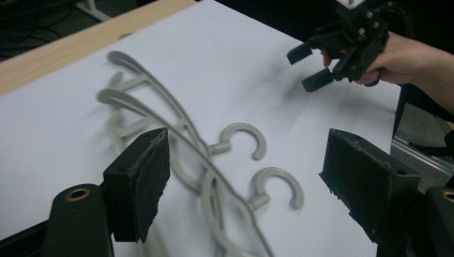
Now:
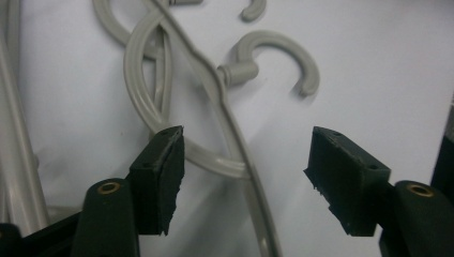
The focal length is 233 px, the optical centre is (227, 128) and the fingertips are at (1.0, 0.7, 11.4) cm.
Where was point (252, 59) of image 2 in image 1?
[265, 190]
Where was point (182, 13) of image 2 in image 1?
[218, 160]
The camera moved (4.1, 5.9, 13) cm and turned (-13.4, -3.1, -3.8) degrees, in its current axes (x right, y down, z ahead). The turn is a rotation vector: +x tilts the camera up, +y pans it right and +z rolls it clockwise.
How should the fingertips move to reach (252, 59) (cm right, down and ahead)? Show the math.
In image 1: (265, 190)
Lens distortion: small
With the camera's turn undone = (265, 190) rotated by (13.4, 3.1, 3.8) degrees = (274, 137)
Disparity in y = 137 - 59 = 78 px
Pixels from centre = 137 - 128 = 9 px
Depth = (focal length × move down - pixels from centre × move ahead) / disparity = (233 × 5.9 - 9 × 13) / 78 = (1374.7 - 117) / 78 = 1257.7 / 78 = 16.1 cm
Right of the camera = (x - centre x) × depth / focal length = (252 - 227) × 16.1 / 233 = 1.7 cm
Down from the camera = (y - centre y) × depth / focal length = (59 - 128) × 16.1 / 233 = -4.8 cm
From the fingertips = (right, down, depth) - fingertips = (1.7, -4.8, 16.1) - (1.0, 0.7, 11.4) = (0.7, -5.5, 4.7) cm
Between the fingers? no
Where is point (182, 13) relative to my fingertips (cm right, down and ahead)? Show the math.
In image 1: (218, 160)
Lens distortion: small
With the camera's turn undone = (218, 160) rotated by (13.4, 3.1, 3.8) degrees = (230, 105)
Disparity in y = 105 - 13 = 92 px
Pixels from centre = 105 - 128 = -23 px
Depth = (focal length × move down - pixels from centre × move ahead) / disparity = (233 × 5.9 - (-23) × 13) / 92 = (1374.7 - (-299)) / 92 = 1673.7 / 92 = 18.2 cm
Right of the camera = (x - centre x) × depth / focal length = (182 - 227) × 18.2 / 233 = -3.5 cm
Down from the camera = (y - centre y) × depth / focal length = (13 - 128) × 18.2 / 233 = -9.0 cm
From the fingertips = (right, down, depth) - fingertips = (-3.5, -9.0, 18.2) - (1.0, 0.7, 11.4) = (-4.5, -9.7, 6.8) cm
Between the fingers? no
